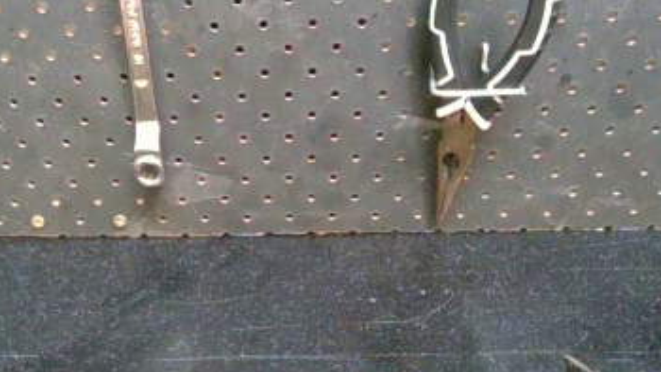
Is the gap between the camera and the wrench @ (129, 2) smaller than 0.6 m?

yes

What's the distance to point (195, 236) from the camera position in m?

0.375 m

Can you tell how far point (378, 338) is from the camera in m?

0.312 m

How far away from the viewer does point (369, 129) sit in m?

0.353 m

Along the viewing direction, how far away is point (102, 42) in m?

0.313 m

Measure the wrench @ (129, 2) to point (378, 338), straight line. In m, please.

0.209 m

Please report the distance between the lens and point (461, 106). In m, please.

0.316 m

